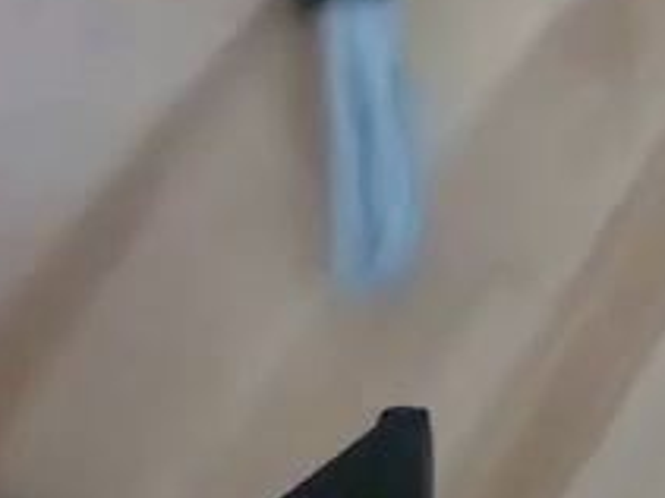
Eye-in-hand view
Q: Find the distance between point (417, 70) and the camera. I need it in millimetres.
A: Looks like 205 millimeters.
Q: Tell me whether point (490, 414) is closer to the camera than point (124, 288).
A: No.
Q: please estimate depth for point (499, 486)
I need it in millimetres.
A: I'd say 224 millimeters.
Q: Tell me if point (543, 452) is beyond 400 millimeters from the camera.
A: No.
Q: How far is point (234, 212) from where the picture was taken, in millimetres?
A: It's about 189 millimeters away.
Q: What's the z-distance of point (285, 423) from the camera, in millimetres?
A: Its depth is about 198 millimeters.
